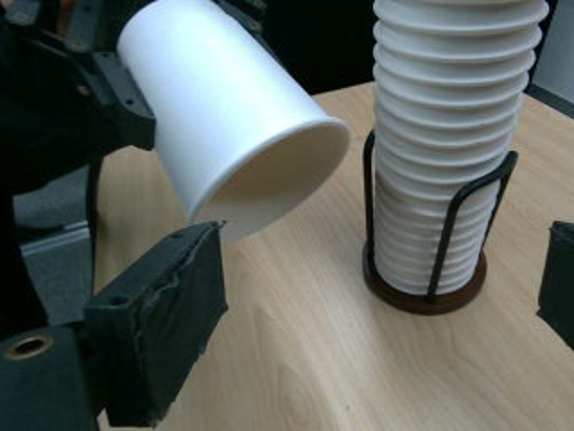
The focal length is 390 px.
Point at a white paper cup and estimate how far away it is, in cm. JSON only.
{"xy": [252, 146], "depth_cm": 13.6}
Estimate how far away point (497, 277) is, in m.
0.334
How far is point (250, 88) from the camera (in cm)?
14.8
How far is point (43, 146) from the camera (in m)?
0.280
